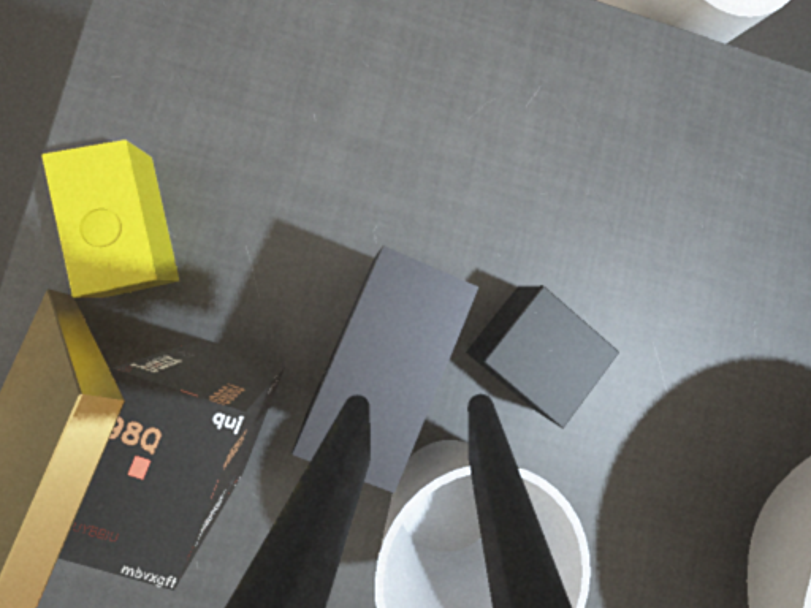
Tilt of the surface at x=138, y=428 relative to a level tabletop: 0 degrees
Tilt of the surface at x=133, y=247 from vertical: 90 degrees
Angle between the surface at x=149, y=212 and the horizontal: 89 degrees
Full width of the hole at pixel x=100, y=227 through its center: 2 centimeters
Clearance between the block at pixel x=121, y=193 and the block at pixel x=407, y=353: 9 centimeters
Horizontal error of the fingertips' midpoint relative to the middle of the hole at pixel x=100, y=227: 14 centimeters
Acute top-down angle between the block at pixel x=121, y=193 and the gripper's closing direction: 77 degrees
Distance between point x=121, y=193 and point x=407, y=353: 15 centimeters
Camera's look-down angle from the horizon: 84 degrees
